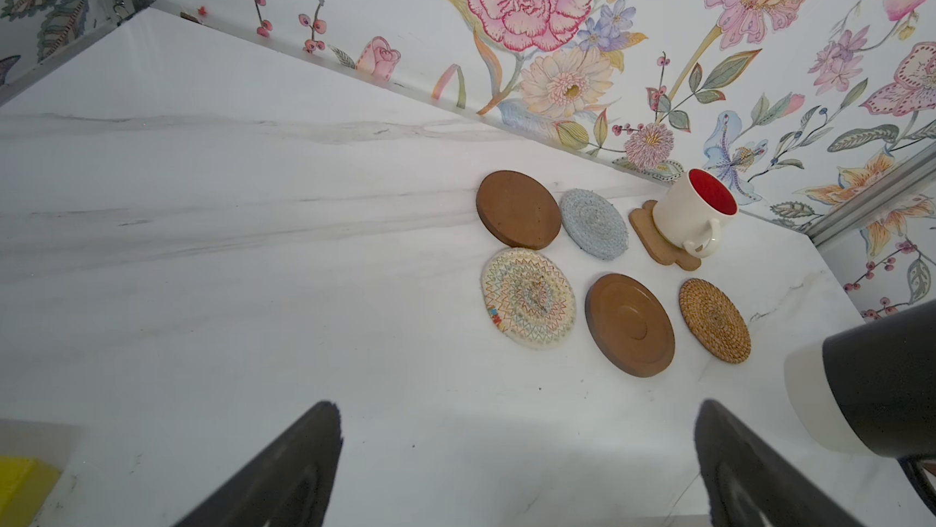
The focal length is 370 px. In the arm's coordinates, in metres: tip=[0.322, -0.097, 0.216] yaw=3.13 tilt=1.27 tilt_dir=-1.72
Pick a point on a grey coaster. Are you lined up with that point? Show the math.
Grey coaster: pixel (594, 222)
Going straight down, the gripper lands at: (390, 524)
Error right in the picture: about 0.191 m
Error up in the picture: about 0.301 m
Picture right, in the arm's axes = (cos(yaw), sin(yaw)) = (cos(3.13), sin(3.13)) = (-1.000, 0.012)
Picture up, in the arm's axes = (-sin(yaw), cos(yaw)) = (-0.012, -1.000)
Move = error right * picture right + error up * picture up = 0.191 * (-1.000, 0.012) + 0.301 * (-0.012, -1.000) = (-0.195, -0.299) m
Target = tip + move = (0.322, -0.097) + (-0.195, -0.299) = (0.127, -0.396) m
Length of the move = sqrt((-0.195)^2 + (-0.299)^2) = 0.357 m
Lined up (within 0.02 m)? 0.357 >= 0.02, so no
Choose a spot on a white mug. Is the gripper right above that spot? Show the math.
White mug: pixel (695, 208)
Going straight down, the gripper lands at: (390, 524)
Error right in the picture: about 0.299 m
Error up in the picture: about 0.304 m
Picture right, in the arm's axes = (cos(yaw), sin(yaw)) = (cos(3.13), sin(3.13)) = (-1.000, 0.012)
Picture up, in the arm's axes = (-sin(yaw), cos(yaw)) = (-0.012, -1.000)
Move = error right * picture right + error up * picture up = 0.299 * (-1.000, 0.012) + 0.304 * (-0.012, -1.000) = (-0.303, -0.300) m
Target = tip + move = (0.322, -0.097) + (-0.303, -0.300) = (0.019, -0.397) m
Length of the move = sqrt((-0.303)^2 + (-0.300)^2) = 0.426 m
Lined up (within 0.02 m)? 0.426 >= 0.02, so no
